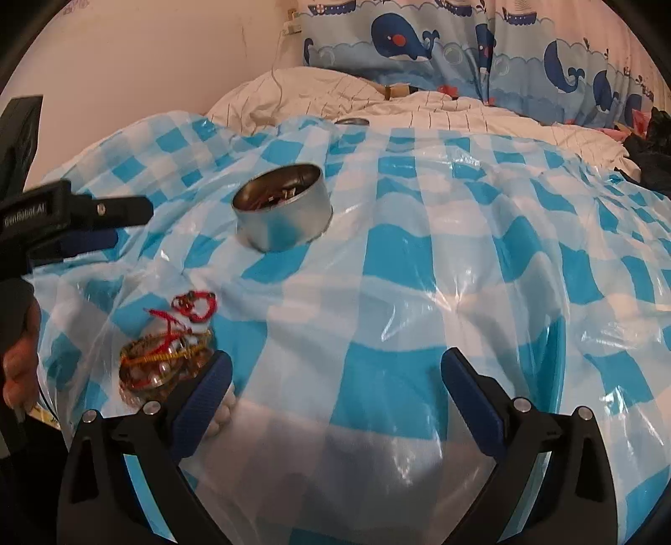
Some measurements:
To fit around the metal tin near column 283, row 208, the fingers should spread 91 millimetres.
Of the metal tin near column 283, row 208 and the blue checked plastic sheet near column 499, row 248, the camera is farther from the metal tin.
